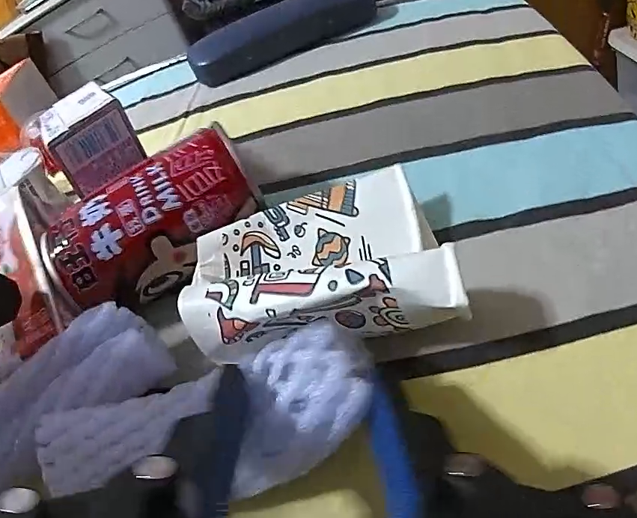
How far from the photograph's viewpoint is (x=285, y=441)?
0.105 meters

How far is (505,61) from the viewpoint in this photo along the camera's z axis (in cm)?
23.2

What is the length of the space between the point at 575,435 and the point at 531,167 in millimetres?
112

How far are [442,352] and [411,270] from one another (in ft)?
0.132

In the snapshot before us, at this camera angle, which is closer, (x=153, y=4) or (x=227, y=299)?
(x=227, y=299)

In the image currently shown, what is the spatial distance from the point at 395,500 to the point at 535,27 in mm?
293

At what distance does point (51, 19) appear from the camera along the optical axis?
76.8 centimetres

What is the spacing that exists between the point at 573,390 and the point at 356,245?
80 mm

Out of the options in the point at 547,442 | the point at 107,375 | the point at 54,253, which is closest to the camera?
the point at 547,442

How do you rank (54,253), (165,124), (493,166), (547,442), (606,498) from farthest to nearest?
1. (165,124)
2. (493,166)
3. (54,253)
4. (547,442)
5. (606,498)

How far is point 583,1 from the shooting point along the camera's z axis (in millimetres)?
671

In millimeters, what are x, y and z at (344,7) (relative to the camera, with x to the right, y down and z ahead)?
(20, -180, 295)

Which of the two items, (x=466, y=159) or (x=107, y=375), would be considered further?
(x=466, y=159)

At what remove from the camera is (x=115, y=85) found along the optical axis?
37.8cm

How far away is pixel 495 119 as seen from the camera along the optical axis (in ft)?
0.662

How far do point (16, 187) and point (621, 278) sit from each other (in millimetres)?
247

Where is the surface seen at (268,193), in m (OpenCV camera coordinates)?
(-0.023, -0.030, 0.211)

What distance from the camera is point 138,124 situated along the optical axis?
30.6 centimetres

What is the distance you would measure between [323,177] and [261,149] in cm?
4.8

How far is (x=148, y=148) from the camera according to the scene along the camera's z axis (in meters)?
0.276

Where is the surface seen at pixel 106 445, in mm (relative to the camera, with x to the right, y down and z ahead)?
(-58, 52, 111)

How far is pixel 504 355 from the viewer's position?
0.130m
